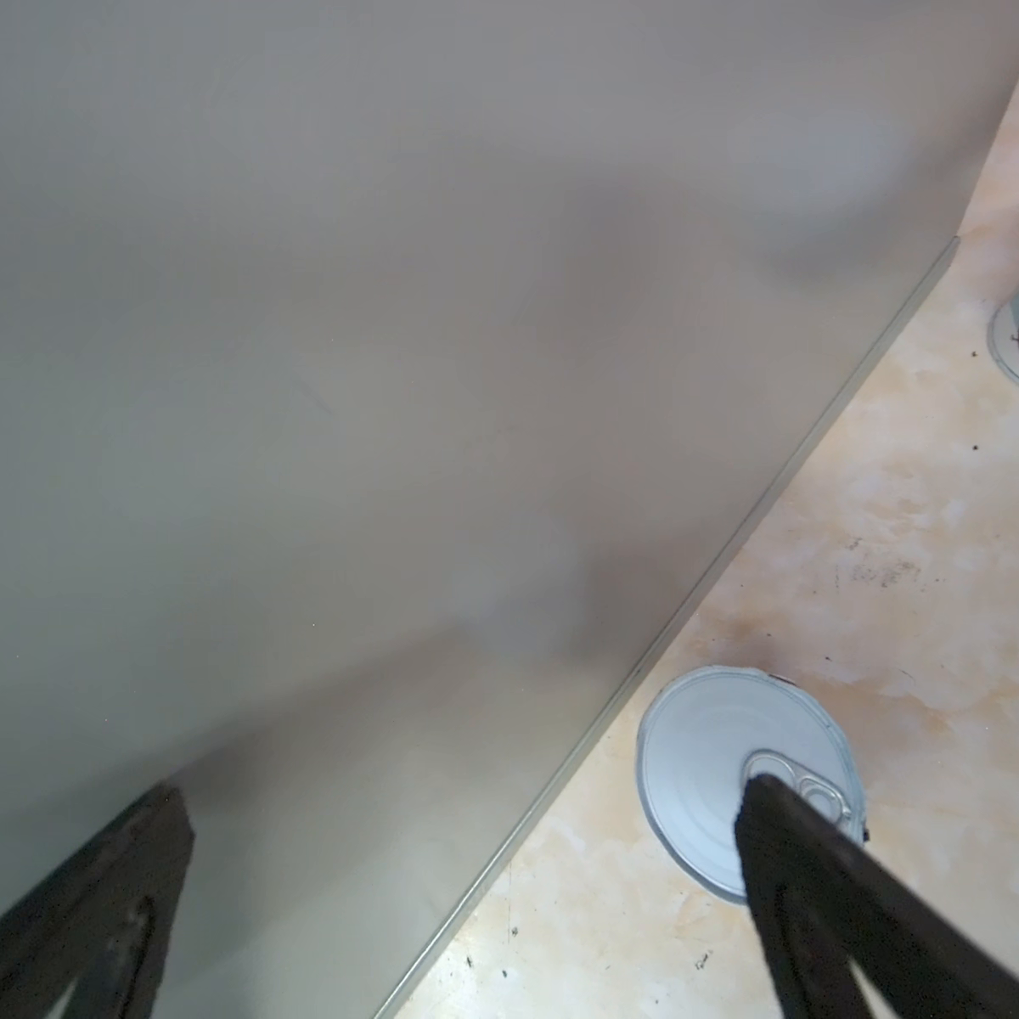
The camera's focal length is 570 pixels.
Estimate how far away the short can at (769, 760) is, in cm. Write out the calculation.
Real size ≈ 7.5 cm
Opposite edges: (648, 823), (837, 726)
Size in the image = sqrt((837 - 648)^2 + (823 - 726)^2) = 212 px
Depth = focal length * real size / size in the image = 570 * 7.5 / 212 = 20.2 cm
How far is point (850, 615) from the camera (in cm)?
26.6
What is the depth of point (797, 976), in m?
0.080
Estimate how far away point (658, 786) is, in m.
0.215
